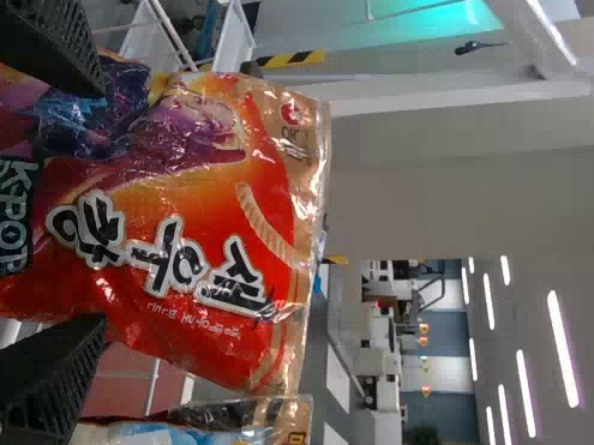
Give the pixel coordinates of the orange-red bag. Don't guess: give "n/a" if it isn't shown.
(189, 217)

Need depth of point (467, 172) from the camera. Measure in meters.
1.73 m.

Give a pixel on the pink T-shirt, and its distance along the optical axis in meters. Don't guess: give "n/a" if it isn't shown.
n/a

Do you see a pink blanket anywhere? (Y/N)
N.

